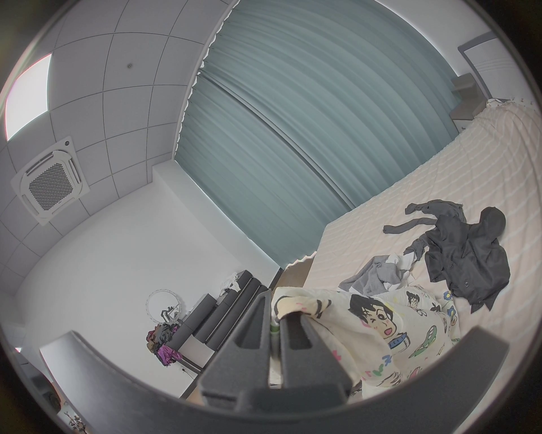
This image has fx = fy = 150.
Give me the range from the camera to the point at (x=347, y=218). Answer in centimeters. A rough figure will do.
about 117 cm

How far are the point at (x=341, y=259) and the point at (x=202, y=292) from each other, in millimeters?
about 2024 mm

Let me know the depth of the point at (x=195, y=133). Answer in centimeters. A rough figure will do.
about 183 cm

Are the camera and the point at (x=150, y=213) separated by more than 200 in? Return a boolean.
false

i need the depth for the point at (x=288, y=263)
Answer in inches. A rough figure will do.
about 93 in

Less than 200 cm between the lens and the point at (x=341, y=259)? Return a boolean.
true

